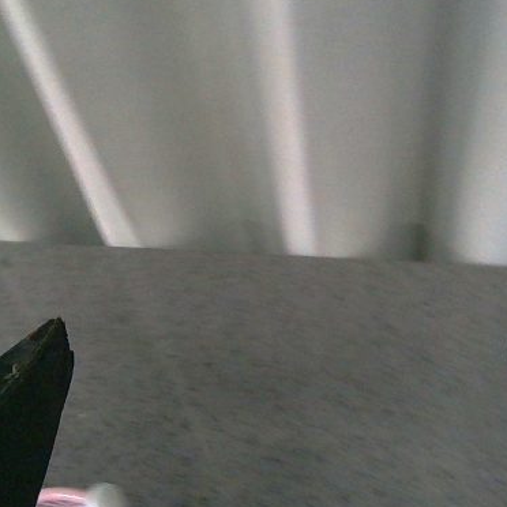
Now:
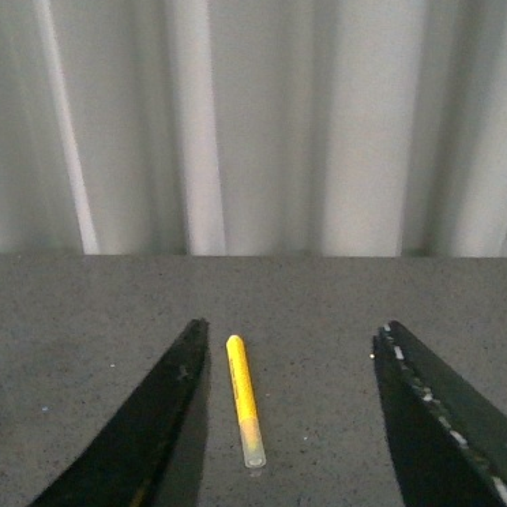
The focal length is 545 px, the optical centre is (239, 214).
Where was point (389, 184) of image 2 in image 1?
out of view
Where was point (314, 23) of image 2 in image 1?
out of view
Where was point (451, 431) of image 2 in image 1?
on the gripper
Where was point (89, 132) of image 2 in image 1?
[315, 81]
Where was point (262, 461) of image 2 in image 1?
out of view
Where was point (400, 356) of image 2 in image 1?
on the gripper
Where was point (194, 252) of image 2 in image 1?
[464, 252]
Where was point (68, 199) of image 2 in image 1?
[264, 173]
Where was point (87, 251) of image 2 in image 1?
[294, 248]
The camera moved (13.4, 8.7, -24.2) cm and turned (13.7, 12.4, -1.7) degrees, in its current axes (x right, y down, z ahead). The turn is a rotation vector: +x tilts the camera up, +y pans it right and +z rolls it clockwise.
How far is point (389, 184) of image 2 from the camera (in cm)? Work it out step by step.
Match in image 1: out of view, so can't triangulate
Depth ≈ 58.7 cm
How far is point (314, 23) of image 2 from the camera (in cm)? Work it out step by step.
Match in image 1: out of view, so can't triangulate
Depth ≈ 53.9 cm
